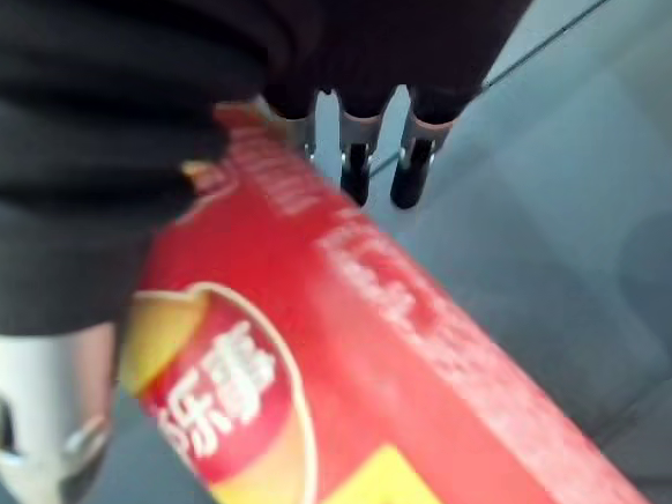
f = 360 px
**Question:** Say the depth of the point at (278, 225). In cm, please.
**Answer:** 7.8 centimetres

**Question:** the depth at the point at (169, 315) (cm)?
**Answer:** 7.2 centimetres

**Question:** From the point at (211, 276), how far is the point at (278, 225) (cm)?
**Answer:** 1.7 centimetres

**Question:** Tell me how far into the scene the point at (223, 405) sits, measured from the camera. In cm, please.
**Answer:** 6.9 centimetres

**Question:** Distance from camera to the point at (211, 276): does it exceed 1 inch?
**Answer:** Yep

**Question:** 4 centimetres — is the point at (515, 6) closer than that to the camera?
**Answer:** Nope

